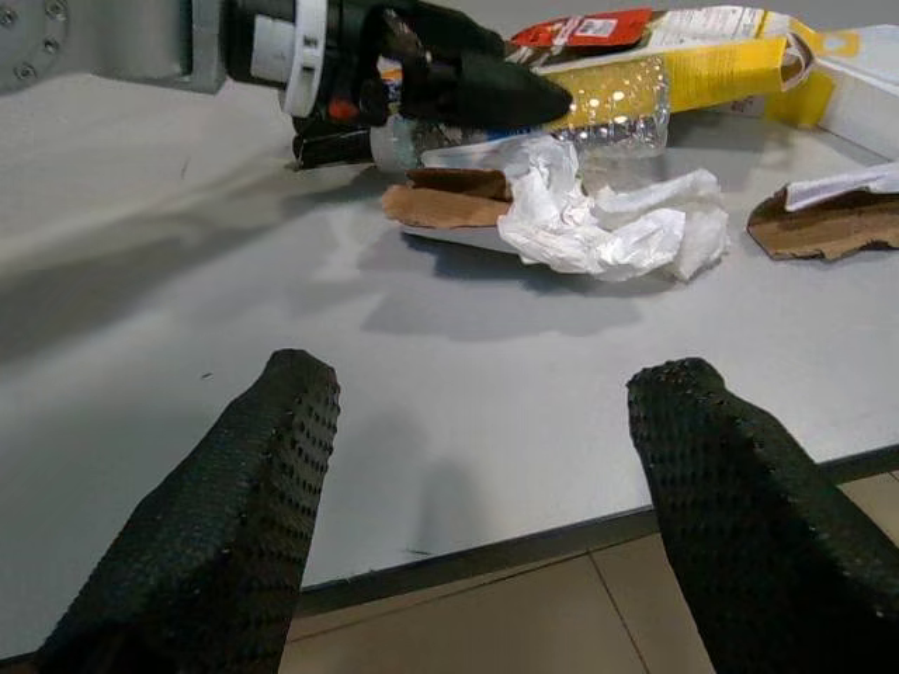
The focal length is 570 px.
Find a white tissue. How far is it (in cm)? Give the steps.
Position in the image: (613, 235)
Edges: (513, 195), (727, 242)
Size in the image = √((727 - 513)² + (242 - 195)²) = 219 px
Real size ≈ 9.3 cm
Distance = focal length × real size / size in the image = 570 × 9.3 / 219 = 24.2 cm
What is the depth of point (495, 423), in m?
0.189
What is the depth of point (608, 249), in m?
0.216
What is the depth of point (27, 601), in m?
0.154
